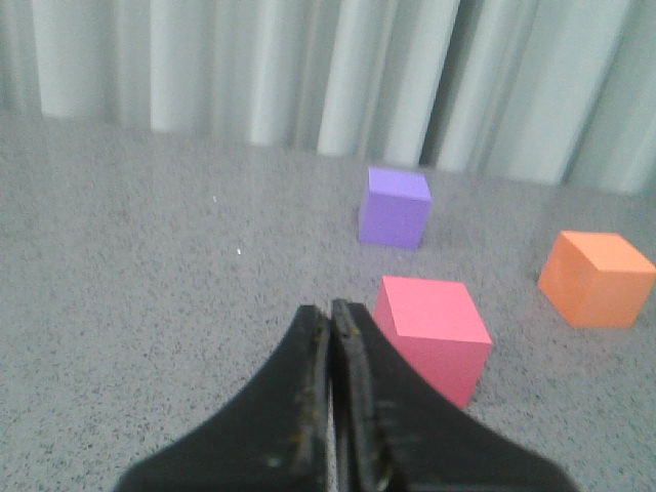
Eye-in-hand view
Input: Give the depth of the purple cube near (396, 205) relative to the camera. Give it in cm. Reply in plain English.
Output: The purple cube near (396, 205) is at a depth of 48.2 cm.
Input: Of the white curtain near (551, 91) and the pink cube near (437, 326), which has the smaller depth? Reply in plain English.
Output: In the comparison between the white curtain near (551, 91) and the pink cube near (437, 326), the closer to the camera is the pink cube.
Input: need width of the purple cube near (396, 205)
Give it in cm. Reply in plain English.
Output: The real width of the purple cube near (396, 205) is roughly 6.5 cm.
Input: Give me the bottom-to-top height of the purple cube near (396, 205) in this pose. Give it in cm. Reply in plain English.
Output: The purple cube near (396, 205) stands 5.9 cm high.
